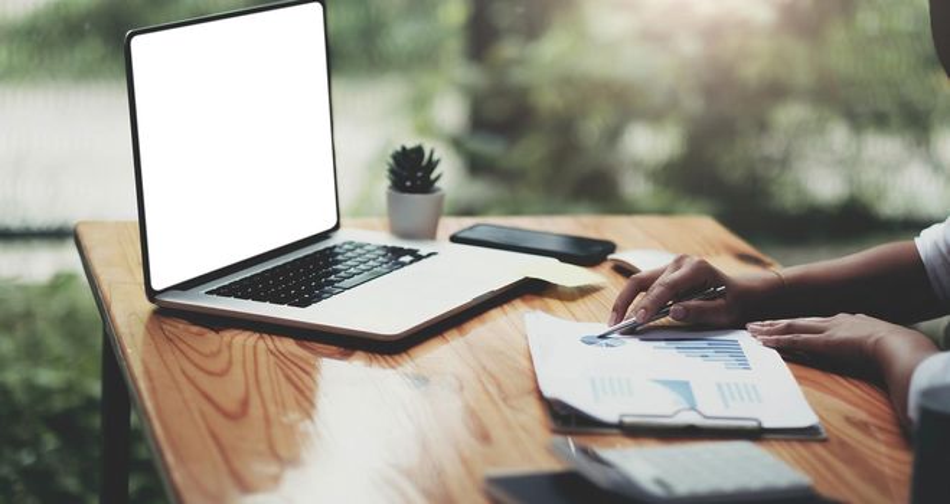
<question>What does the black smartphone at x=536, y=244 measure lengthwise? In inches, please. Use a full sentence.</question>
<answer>The longest visible dimension of the black smartphone at x=536, y=244 is 6.4 in.</answer>
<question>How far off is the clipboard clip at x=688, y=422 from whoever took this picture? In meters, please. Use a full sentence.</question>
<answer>From the viewpoint of this photo, the clipboard clip at x=688, y=422 is 1.451 m away.</answer>
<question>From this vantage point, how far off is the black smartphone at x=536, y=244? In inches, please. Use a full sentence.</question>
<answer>In this image, the depth of the black smartphone at x=536, y=244 is roughly 76.4 in.</answer>
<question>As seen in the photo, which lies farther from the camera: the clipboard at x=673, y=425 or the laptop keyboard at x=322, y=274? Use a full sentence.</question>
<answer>Of the clipboard at x=673, y=425 and the laptop keyboard at x=322, y=274, the one with the larger depth is the laptop keyboard.</answer>
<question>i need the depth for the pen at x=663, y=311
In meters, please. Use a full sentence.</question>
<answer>In this image, the depth of the pen at x=663, y=311 is roughly 1.680 m.</answer>
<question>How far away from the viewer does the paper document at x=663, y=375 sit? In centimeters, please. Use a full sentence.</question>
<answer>From the lens, the paper document at x=663, y=375 is about 154.1 cm away.</answer>
